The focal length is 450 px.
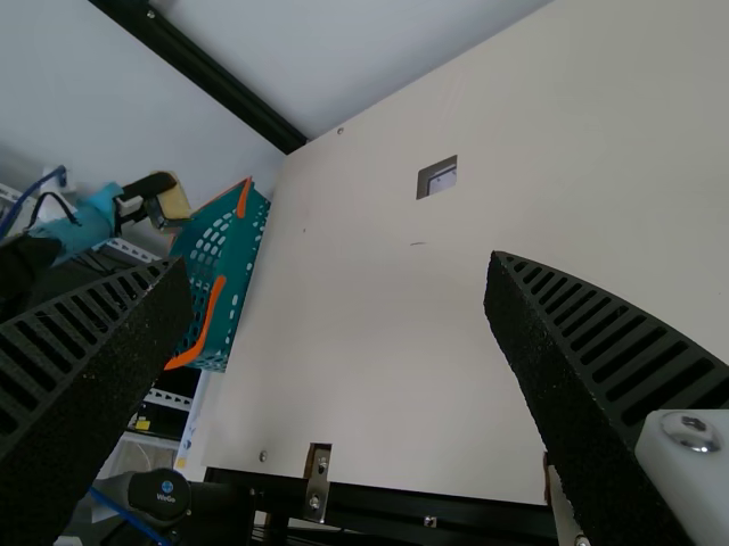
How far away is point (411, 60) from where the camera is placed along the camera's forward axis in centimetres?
75.2

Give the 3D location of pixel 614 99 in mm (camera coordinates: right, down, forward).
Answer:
(258, -179, 458)

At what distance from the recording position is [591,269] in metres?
0.40

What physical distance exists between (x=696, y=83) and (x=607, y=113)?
7.5cm

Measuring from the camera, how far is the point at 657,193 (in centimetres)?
38.9

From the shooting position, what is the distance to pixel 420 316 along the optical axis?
0.51 metres

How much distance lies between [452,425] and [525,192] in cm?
25.8

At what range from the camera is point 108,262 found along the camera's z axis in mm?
1350

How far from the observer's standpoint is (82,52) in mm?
836

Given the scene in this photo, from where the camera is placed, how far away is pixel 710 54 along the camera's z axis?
410 mm

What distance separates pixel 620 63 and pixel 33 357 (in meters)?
0.57

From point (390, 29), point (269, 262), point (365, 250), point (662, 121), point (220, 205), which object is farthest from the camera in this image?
point (220, 205)

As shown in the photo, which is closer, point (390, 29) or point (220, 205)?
point (390, 29)

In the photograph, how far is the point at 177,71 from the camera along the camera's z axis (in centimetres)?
84.8

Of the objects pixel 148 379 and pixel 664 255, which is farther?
pixel 664 255

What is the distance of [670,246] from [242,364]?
0.60 m

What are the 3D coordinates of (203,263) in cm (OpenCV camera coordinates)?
(-36.9, -2.1, 101.7)

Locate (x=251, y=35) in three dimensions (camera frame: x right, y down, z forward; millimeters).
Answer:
(-193, -401, 751)

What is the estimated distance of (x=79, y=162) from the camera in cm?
114.5

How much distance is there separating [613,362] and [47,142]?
1351 mm

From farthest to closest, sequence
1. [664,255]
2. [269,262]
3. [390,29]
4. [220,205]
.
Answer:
[220,205]
[269,262]
[390,29]
[664,255]

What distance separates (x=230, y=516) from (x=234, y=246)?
44.3 centimetres

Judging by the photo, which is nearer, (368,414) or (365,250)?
(368,414)
